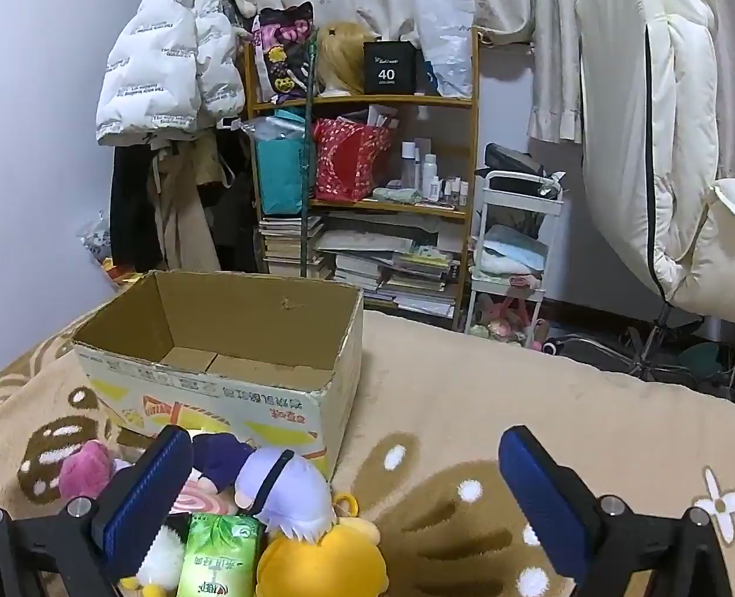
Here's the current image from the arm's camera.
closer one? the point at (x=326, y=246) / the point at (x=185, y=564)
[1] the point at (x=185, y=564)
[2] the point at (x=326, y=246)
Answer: 1
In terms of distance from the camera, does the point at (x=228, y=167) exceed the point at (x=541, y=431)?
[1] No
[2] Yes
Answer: 2
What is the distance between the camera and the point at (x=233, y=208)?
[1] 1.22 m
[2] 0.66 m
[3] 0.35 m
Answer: 1
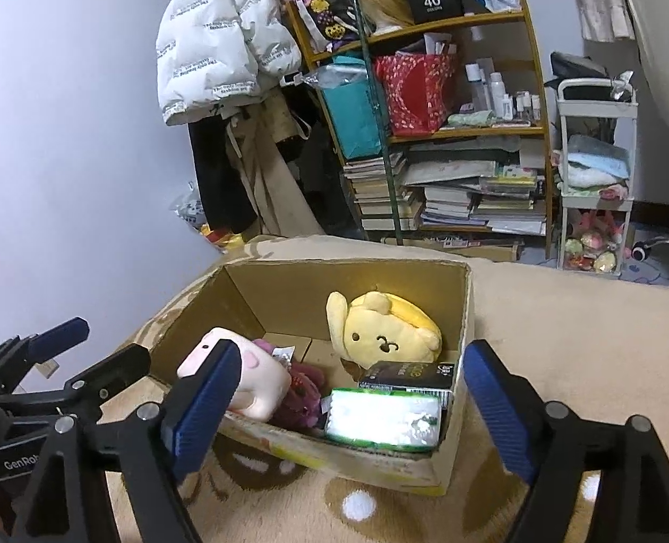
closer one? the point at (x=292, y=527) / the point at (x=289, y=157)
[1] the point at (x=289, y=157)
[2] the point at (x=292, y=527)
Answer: 2
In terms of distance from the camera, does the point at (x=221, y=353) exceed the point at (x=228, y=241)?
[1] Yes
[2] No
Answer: 2
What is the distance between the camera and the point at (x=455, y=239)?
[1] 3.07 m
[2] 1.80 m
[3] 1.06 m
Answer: 3
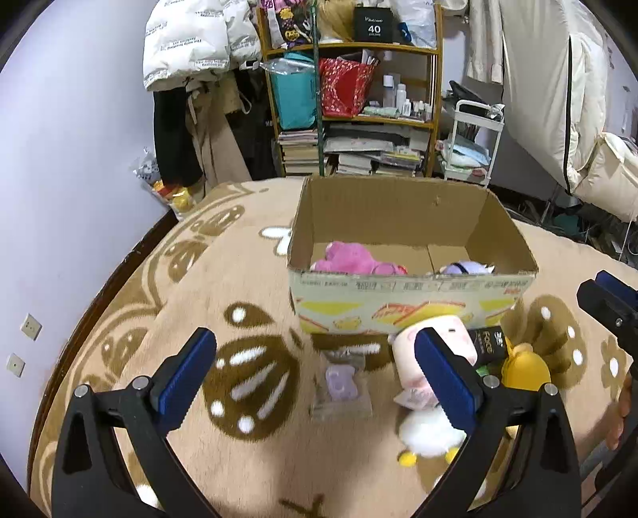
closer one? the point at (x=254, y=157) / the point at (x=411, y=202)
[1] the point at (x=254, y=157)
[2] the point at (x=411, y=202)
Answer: 2
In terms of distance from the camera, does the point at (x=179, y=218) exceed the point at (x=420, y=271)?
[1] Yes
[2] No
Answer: 1
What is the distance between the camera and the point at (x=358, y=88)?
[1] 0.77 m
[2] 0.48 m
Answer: 1
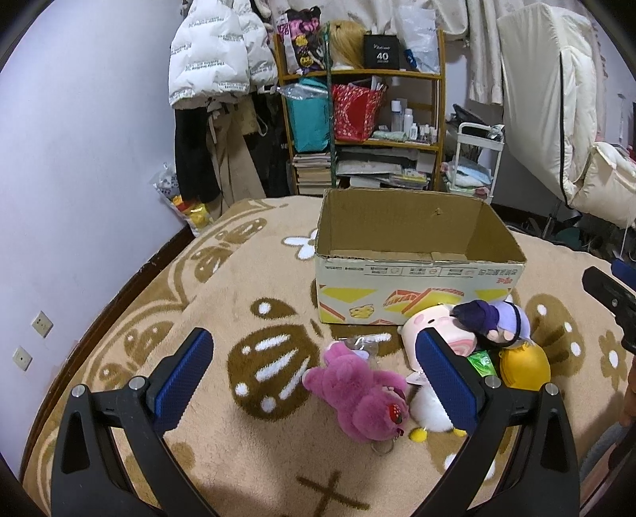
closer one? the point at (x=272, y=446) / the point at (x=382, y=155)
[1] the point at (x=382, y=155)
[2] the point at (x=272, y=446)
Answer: 2
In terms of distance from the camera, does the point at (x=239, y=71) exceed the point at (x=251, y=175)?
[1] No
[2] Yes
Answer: 1
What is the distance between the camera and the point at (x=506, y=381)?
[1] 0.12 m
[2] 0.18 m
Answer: 2
